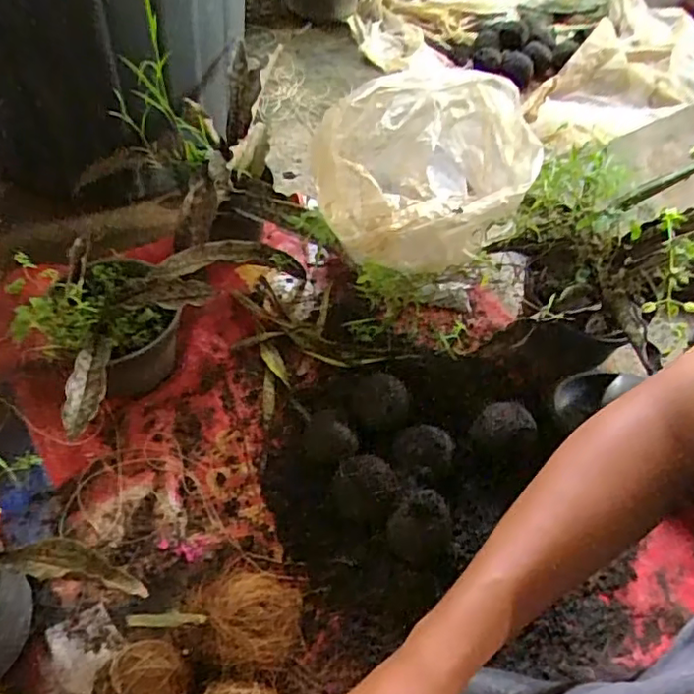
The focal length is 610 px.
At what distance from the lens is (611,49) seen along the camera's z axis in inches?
46.80

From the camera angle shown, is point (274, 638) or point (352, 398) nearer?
point (274, 638)

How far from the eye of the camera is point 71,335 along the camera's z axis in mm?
574

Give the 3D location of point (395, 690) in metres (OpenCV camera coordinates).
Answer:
(0.027, 0.191, 0.341)

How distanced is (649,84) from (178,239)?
0.998 metres

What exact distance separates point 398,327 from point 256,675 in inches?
16.94

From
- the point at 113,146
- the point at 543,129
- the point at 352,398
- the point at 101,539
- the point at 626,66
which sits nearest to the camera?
the point at 101,539

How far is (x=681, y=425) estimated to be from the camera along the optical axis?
382mm

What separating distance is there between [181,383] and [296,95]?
630 mm

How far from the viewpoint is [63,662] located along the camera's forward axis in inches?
20.29

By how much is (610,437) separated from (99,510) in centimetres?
46.3

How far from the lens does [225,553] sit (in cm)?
57.9

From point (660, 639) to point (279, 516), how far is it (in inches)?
14.66

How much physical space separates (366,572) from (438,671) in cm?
24.0

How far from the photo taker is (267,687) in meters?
0.481

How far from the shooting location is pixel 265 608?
493mm

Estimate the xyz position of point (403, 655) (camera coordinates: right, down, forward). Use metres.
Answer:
(0.033, 0.181, 0.358)

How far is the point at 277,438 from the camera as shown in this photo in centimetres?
65.5

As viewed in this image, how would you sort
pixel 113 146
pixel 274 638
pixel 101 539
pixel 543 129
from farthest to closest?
pixel 543 129, pixel 113 146, pixel 101 539, pixel 274 638

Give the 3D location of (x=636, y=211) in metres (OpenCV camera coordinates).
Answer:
(0.309, -0.144, 0.652)

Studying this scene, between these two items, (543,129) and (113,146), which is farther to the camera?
(543,129)

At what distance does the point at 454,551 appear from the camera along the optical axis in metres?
0.599

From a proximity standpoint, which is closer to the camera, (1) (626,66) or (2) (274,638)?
(2) (274,638)
